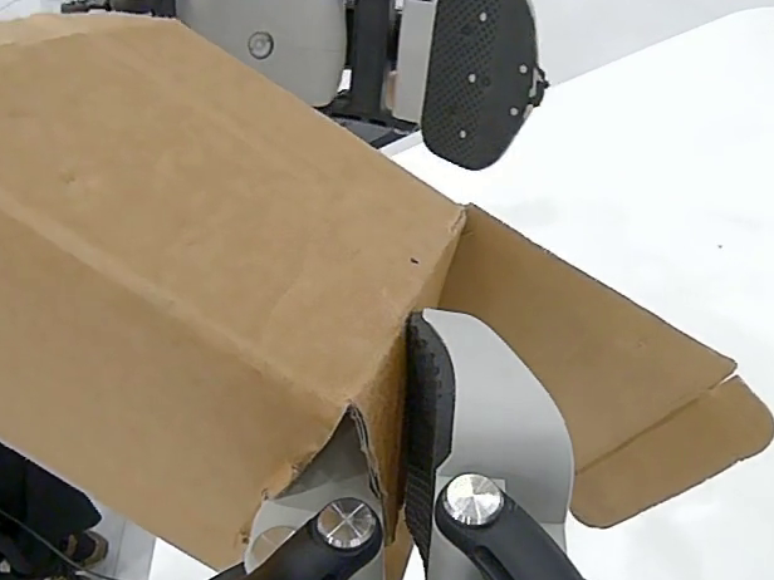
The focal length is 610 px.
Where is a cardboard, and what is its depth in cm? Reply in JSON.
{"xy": [113, 244], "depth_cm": 8.0}
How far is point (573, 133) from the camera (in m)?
0.516
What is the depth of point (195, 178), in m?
0.098
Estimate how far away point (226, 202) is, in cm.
9.8
